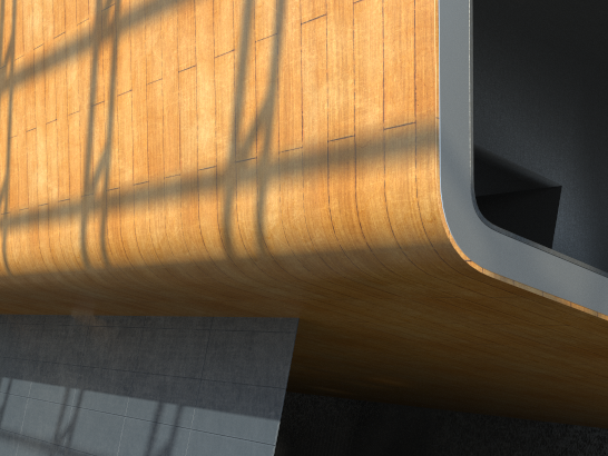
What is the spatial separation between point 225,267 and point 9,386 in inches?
339

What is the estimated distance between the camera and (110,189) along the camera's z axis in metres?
9.48

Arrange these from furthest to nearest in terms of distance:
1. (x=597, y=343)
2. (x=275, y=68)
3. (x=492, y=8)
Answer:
(x=492, y=8)
(x=597, y=343)
(x=275, y=68)

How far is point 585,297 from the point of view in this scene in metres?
6.79

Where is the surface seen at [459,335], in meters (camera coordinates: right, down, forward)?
(1.42, 0.98, 8.95)

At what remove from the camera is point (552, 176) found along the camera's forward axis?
15830 millimetres

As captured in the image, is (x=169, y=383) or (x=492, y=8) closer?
(x=169, y=383)

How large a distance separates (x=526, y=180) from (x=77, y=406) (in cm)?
791

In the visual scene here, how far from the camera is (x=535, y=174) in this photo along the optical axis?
15649 millimetres

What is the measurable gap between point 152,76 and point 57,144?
6.98 ft

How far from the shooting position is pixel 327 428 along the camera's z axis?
2537 centimetres

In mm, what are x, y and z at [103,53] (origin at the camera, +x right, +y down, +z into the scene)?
(-1936, -1660, 9645)

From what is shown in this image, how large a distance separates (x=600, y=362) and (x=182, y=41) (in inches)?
184

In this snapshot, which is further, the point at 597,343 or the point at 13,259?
the point at 13,259

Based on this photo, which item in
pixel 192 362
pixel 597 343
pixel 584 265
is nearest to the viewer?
pixel 584 265

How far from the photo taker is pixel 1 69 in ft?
38.8

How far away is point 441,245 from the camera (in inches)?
241

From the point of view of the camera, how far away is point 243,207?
764 cm

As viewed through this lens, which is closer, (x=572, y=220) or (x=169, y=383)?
(x=169, y=383)

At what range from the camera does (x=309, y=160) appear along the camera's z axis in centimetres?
700

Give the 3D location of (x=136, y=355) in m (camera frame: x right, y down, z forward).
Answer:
(-2.13, 1.62, 12.32)

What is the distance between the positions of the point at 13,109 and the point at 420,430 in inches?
558

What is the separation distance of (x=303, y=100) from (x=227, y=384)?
14.4 feet
